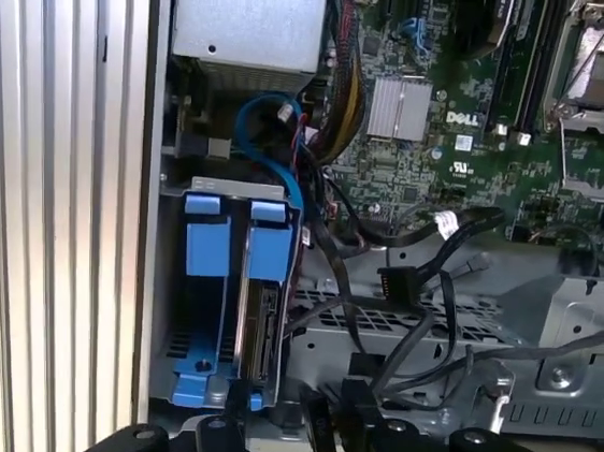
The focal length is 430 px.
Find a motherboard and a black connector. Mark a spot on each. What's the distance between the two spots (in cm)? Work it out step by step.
Motherboard: at (469, 147), depth ~ 33.5 cm
Black connector: at (400, 279), depth ~ 16.0 cm
Offset across the image ~ 14.9 cm
Depth offset = 33.5 - 16.0 = 17.5 cm
Distance = sqrt(offset across the image**2 + depth offset**2) = sqrt(14.9**2 + 17.5**2) = 23.0 cm
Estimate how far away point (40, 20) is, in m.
0.322
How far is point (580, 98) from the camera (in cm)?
32.7
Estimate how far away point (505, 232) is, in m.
0.357
